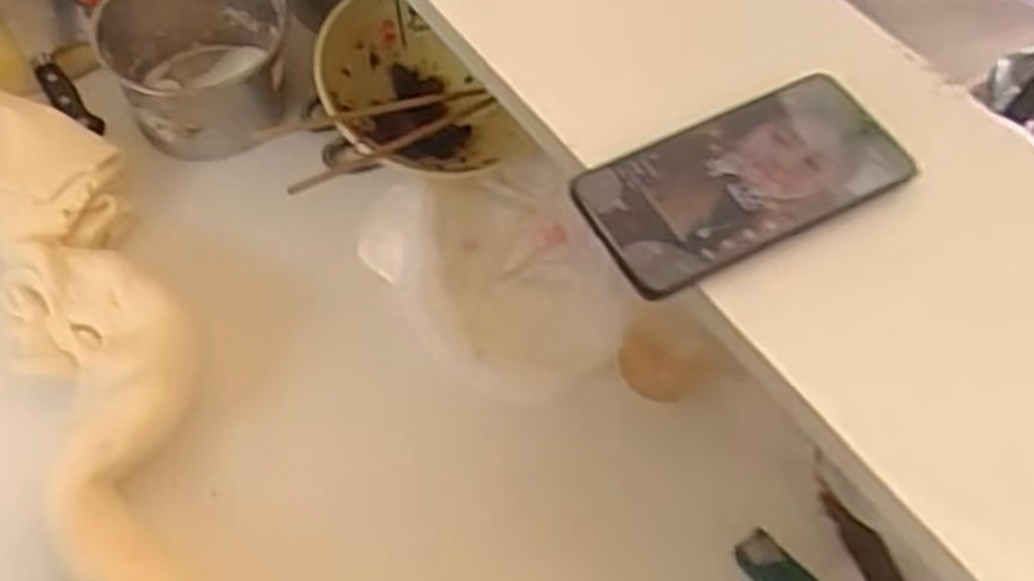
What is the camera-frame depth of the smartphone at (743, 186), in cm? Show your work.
Edges: (602, 246), (871, 116)
Actual size across the line of sight ≈ 15.0 cm
Apparent size = √((871 - 602)² + (246 - 116)²) = 299 px
Focal length ≈ 940 px
Distance = focal length × actual size / apparent size = 940 × 15.0 / 299 = 47.2 cm
